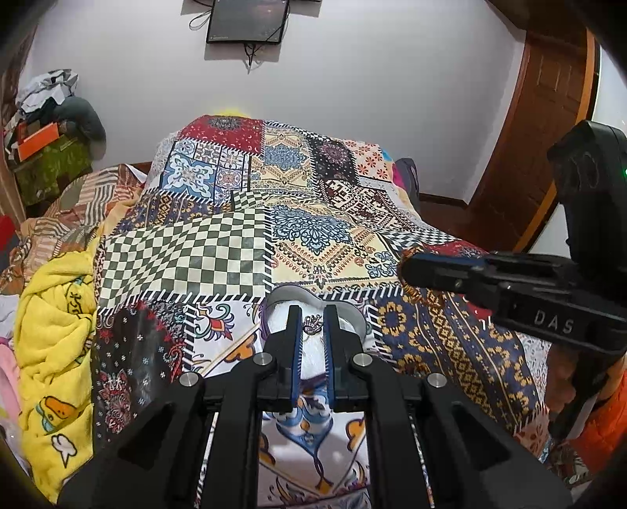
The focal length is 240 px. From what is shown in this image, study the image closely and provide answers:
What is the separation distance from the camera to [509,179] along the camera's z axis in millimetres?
1400

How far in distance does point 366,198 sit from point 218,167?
15.40 inches

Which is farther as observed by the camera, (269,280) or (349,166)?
(349,166)

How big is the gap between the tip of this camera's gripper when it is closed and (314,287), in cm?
13.7

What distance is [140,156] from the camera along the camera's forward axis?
1.128 metres

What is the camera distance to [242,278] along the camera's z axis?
0.851 feet

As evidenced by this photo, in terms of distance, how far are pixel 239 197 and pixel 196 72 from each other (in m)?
1.088

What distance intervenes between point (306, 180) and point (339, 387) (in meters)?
0.579

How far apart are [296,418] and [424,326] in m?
0.195

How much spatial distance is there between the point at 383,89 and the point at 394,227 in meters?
1.198

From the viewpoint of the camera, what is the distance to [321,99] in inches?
47.48

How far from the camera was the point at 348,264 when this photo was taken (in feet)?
0.944

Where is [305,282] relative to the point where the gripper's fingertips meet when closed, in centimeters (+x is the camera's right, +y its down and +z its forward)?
(-1.0, -0.1, 13.8)

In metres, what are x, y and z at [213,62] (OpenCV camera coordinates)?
(-0.543, -1.017, 0.904)

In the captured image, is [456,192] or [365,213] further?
[456,192]

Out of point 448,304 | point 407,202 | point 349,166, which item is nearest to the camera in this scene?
point 448,304

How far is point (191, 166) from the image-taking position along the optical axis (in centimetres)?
47.5

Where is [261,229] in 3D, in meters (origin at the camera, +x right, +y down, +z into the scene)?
(-0.066, -0.029, 0.292)

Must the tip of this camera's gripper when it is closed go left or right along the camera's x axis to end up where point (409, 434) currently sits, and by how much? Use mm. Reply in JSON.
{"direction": "right", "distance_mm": 23}

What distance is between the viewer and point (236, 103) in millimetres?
1116

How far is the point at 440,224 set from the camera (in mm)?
1722

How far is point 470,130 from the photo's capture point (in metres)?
1.470

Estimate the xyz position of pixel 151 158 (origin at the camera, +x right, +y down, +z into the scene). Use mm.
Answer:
(-1021, -586, 1169)

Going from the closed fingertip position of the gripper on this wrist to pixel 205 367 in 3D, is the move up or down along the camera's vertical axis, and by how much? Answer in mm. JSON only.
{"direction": "down", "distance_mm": 64}

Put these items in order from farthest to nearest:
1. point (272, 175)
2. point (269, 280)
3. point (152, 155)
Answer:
point (152, 155) > point (272, 175) > point (269, 280)

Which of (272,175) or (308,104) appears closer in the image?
(272,175)

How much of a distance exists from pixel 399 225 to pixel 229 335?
18.15 inches
